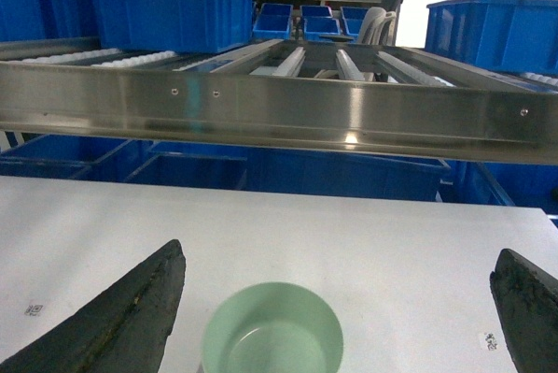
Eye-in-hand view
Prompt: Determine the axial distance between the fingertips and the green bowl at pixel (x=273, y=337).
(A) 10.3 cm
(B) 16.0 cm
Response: (B) 16.0 cm

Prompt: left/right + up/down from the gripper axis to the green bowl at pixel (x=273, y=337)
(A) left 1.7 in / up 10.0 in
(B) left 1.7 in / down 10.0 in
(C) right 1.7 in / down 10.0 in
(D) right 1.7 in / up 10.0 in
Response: (B) left 1.7 in / down 10.0 in

